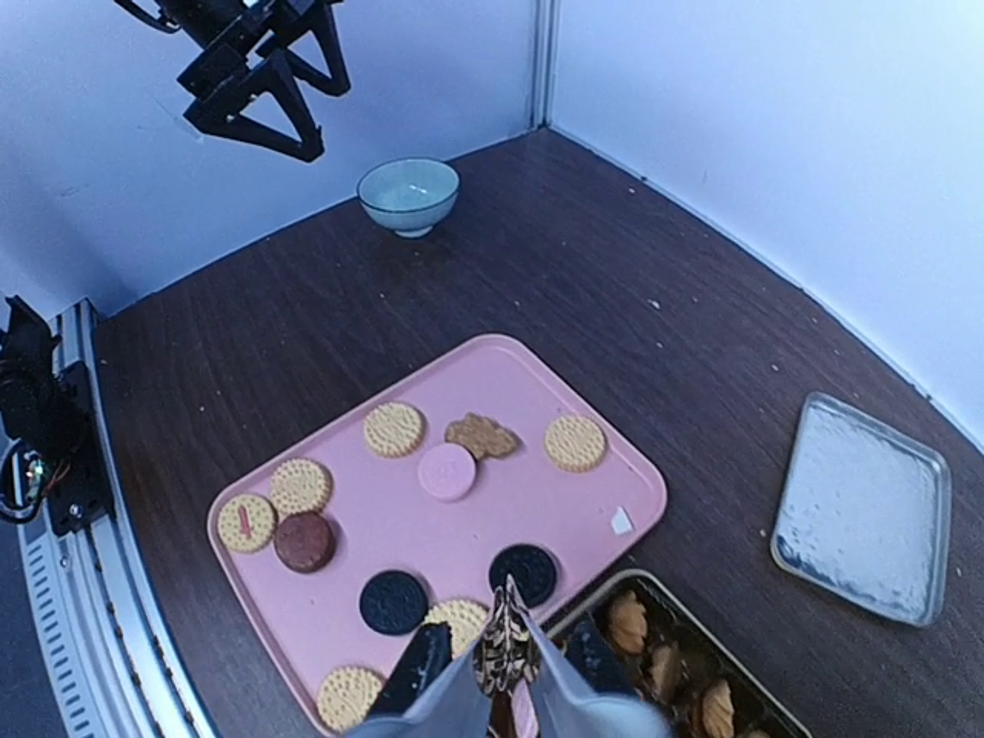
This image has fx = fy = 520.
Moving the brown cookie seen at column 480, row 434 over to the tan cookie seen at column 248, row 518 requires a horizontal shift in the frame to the left.
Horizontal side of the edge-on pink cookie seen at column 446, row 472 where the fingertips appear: right
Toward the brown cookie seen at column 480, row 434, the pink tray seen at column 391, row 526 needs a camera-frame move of 2.5 inches right, 2.5 inches up and 1.6 inches forward.
